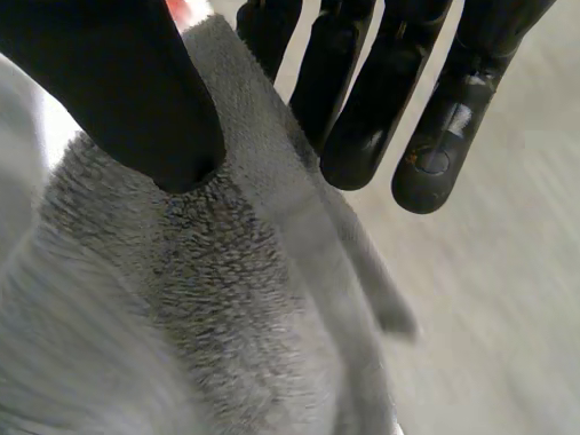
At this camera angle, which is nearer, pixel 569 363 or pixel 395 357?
pixel 569 363

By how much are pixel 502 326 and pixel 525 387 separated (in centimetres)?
7.4

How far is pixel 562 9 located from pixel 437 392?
0.528m

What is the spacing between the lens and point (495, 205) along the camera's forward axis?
596 millimetres

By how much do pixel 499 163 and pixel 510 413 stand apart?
31.6cm

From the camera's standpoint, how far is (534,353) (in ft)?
1.830

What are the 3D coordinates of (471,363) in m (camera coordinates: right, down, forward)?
(0.236, 0.189, 0.592)

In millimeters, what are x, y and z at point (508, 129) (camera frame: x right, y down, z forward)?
(291, -117, 597)

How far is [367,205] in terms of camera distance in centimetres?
68.6

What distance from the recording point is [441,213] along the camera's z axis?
631 millimetres

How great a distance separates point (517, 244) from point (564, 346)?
0.129 metres

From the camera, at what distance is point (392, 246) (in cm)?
66.1

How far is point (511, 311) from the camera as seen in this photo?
0.575m

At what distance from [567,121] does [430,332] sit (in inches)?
12.76

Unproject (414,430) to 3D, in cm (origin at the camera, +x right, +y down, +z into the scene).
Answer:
(16.9, 28.8, 62.0)

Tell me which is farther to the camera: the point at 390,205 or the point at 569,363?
the point at 390,205

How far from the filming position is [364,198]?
691mm

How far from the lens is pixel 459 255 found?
0.613 meters

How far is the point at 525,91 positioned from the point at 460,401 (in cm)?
41.6

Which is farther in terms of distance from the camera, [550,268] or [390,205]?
[390,205]

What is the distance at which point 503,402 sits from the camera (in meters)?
0.570
